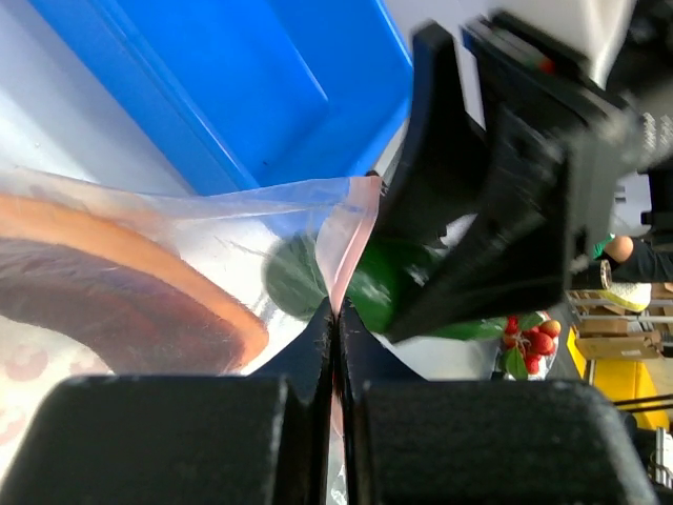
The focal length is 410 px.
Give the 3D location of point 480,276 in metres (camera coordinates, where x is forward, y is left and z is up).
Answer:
(0.167, -0.057, -0.008)

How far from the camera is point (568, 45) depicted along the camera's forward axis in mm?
115

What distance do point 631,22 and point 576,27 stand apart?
0.050m

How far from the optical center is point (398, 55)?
48.2 centimetres

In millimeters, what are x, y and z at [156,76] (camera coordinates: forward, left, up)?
(279, 126, 123)

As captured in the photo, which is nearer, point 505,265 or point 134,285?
point 505,265

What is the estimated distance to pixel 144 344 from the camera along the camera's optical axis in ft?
1.106

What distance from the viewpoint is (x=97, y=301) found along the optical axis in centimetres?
32.3

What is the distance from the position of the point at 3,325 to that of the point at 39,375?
44 mm

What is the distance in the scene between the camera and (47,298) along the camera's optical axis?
30.7cm

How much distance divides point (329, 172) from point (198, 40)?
0.653 feet

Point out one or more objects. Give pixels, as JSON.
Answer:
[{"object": "pink zipper strip", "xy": [351, 226]}]

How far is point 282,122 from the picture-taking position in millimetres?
503

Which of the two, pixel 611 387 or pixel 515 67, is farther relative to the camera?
pixel 611 387

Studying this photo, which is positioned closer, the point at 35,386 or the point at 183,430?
the point at 183,430

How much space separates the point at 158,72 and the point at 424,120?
205mm

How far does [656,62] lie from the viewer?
5.52 inches

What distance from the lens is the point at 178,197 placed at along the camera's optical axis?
1.282 ft
